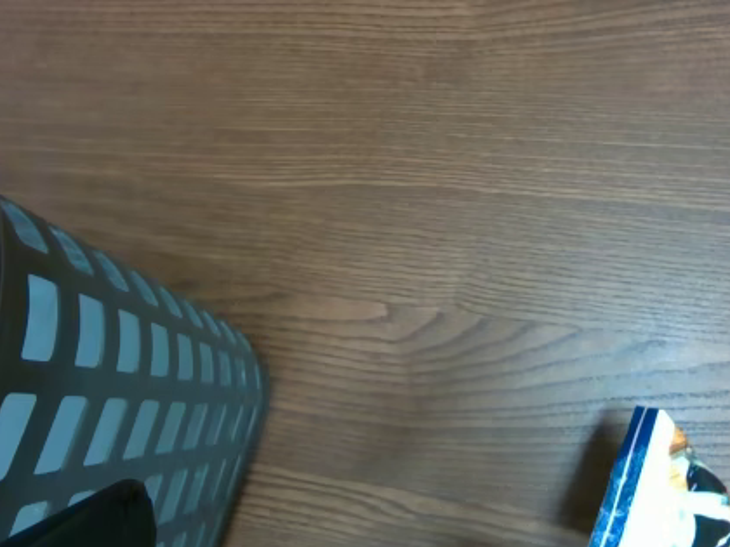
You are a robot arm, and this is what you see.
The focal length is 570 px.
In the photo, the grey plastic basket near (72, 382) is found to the left of the gripper.
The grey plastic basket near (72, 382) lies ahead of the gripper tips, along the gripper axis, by 8 centimeters.
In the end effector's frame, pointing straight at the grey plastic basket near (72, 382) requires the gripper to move down.
